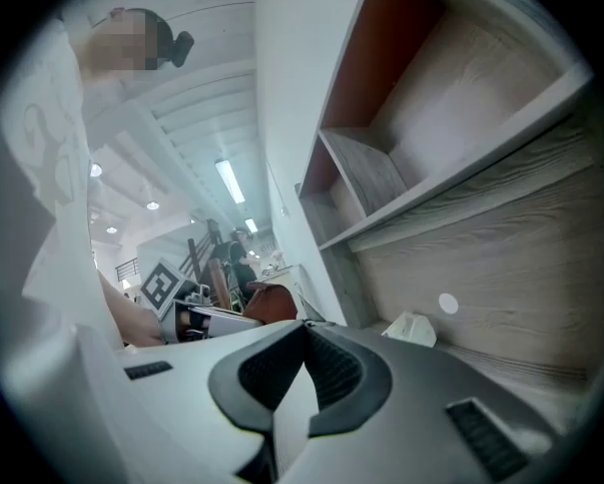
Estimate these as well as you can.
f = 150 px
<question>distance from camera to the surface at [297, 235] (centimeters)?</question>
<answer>153.8 centimeters.</answer>
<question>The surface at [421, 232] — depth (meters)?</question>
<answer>0.263 meters.</answer>
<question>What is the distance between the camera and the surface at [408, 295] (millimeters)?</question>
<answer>344 millimeters.</answer>
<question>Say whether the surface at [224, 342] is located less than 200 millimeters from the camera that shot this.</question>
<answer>Yes.</answer>
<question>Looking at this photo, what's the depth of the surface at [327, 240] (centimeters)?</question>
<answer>54.4 centimeters.</answer>
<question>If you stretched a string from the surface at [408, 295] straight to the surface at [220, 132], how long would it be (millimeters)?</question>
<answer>2419 millimeters.</answer>
